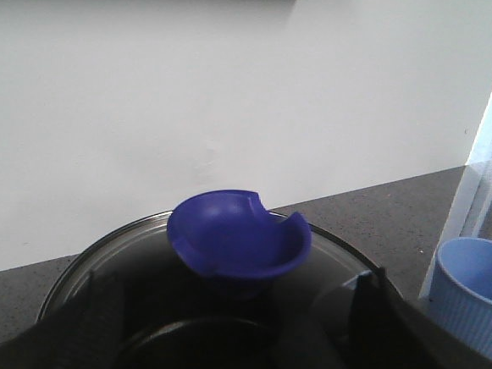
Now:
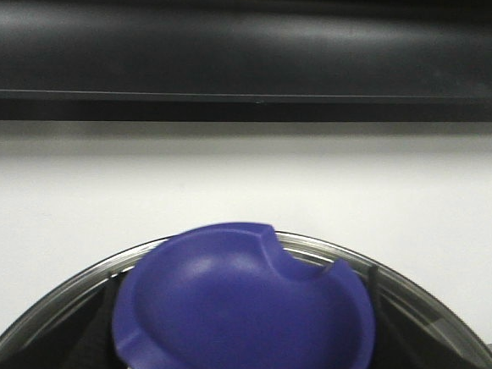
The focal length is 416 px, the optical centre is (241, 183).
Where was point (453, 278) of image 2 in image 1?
[255, 139]
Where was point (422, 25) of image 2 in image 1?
out of view
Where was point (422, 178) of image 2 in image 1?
[211, 23]
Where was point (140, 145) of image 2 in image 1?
out of view
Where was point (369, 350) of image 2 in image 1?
on the gripper
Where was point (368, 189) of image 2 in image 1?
[150, 34]
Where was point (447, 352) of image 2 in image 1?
on the gripper
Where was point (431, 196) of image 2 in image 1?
[224, 46]
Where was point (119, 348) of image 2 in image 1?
on the gripper
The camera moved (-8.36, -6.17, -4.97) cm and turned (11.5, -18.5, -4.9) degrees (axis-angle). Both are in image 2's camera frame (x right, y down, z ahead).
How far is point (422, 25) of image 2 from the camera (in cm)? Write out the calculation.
Same point in image 1: out of view, so can't triangulate
Depth: about 37.8 cm
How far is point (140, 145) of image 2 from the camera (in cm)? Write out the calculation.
Same point in image 1: out of view, so can't triangulate
Depth: about 39.4 cm
